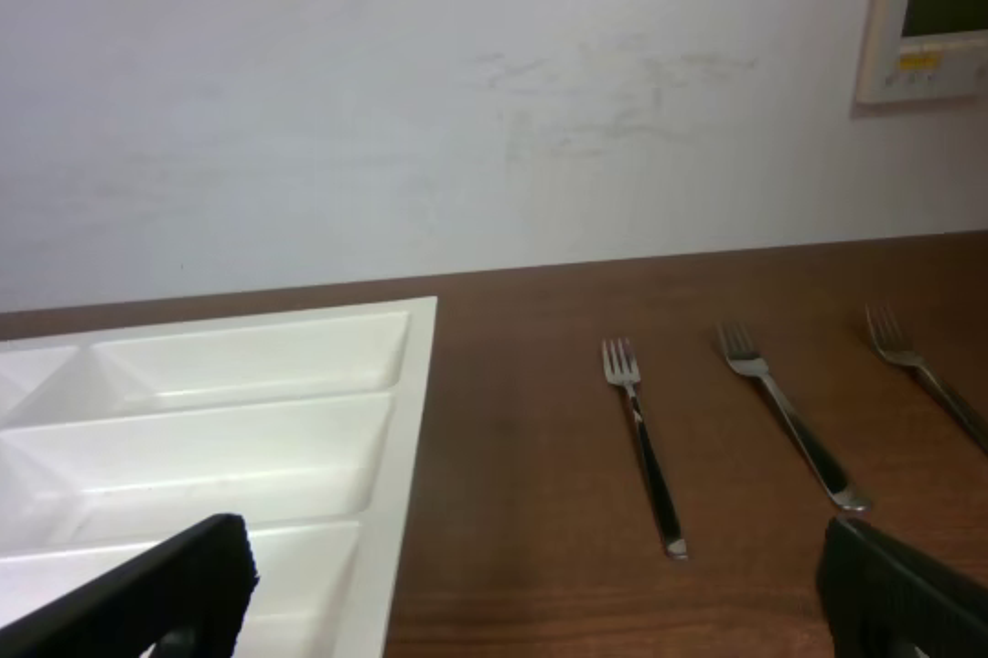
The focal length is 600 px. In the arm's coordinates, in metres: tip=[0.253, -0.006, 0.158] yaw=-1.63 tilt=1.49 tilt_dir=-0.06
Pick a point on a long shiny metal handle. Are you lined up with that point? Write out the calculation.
Long shiny metal handle: pixel (846, 494)
Going straight down, the gripper lands: below the image
Offset right in the image ≈ 0.161 m
Offset up in the image ≈ 0.173 m
Image right, in the arm's axes = (cos(yaw), sin(yaw)) = (cos(-1.63), sin(-1.63)) = (-0.059, -0.998)
Image up, in the arm's axes = (-sin(yaw), cos(yaw)) = (0.998, -0.059)
Move = offset right × image right + offset up × image up = 0.161 × (-0.059, -0.998) + 0.173 × (0.998, -0.059) = (0.163, -0.171) m
Target = tip + move = (0.253, -0.006) + (0.163, -0.171) = (0.416, -0.177) m
Length of the move = √(0.163² + (-0.171)²) = 0.236 m
Lined up (within 0.02 m)? 0.236 ≥ 0.02, so no
